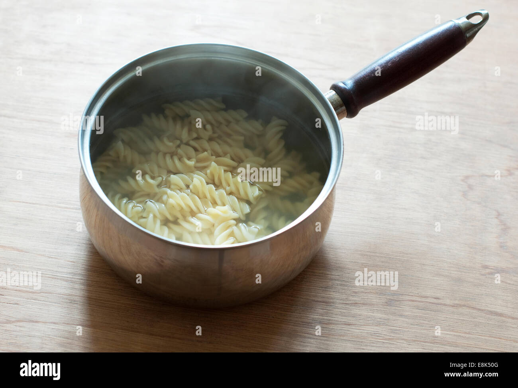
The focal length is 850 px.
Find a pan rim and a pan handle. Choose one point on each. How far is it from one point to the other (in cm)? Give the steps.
Pan rim: at (233, 55), depth ~ 62.4 cm
Pan handle: at (403, 65), depth ~ 60.2 cm
Gap in the image plane ~ 12.1 cm
Depth gap = 62.4 - 60.2 = 2.2 cm
Straight-line distance = sqrt(gap in the image plane**2 + depth gap**2) = sqrt(12.1**2 + 2.2**2) = 12.3 cm
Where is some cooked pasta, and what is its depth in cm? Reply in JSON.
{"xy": [206, 174], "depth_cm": 63.3}
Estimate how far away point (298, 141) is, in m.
0.649
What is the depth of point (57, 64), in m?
0.709
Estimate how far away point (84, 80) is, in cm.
70.2
